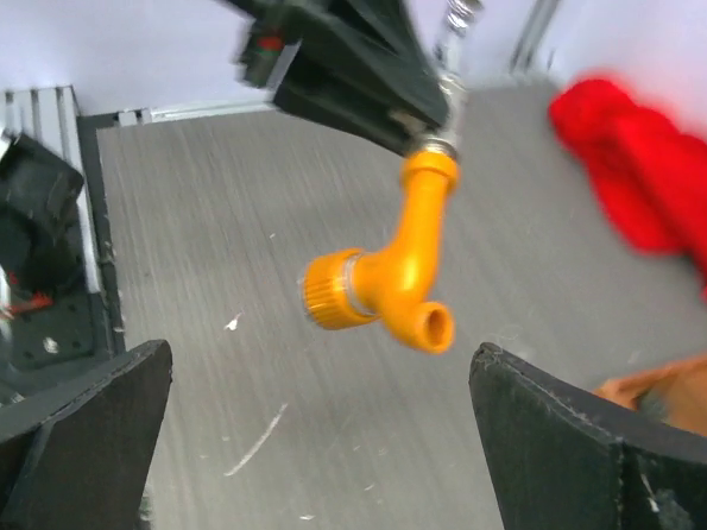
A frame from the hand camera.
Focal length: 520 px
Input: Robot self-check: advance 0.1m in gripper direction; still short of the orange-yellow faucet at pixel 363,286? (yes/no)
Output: no
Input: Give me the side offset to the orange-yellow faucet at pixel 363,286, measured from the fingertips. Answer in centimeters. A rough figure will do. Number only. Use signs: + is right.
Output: 2
